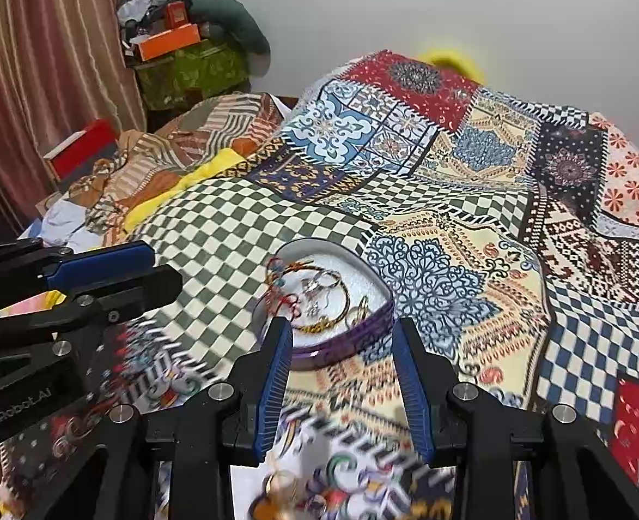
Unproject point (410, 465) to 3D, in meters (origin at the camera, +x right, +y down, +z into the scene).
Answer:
(0.049, 0.115, 0.158)

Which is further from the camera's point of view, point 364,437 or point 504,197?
point 504,197

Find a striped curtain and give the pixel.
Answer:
(22,47)

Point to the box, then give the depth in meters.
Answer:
[348,346], 0.230 meters

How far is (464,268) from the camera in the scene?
0.276 m

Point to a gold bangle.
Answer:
(326, 315)

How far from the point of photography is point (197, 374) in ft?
0.776

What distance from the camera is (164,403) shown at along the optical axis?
0.210 m

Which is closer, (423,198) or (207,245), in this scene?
(207,245)

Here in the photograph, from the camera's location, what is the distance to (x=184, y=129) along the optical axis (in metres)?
1.005

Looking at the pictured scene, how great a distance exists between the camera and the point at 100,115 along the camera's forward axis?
1.389m

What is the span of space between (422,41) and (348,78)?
0.843m

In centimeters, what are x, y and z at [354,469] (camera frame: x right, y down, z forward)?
(1.8, 11.6, 15.9)

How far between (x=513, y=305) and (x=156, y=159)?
36.43 inches

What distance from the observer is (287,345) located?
111 mm

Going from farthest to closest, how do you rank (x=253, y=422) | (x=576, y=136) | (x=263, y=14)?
(x=263, y=14), (x=576, y=136), (x=253, y=422)

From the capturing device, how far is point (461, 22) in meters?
0.955

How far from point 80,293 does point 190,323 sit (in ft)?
0.543

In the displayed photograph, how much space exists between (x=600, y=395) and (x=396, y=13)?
140.0cm

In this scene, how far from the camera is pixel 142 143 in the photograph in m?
0.867
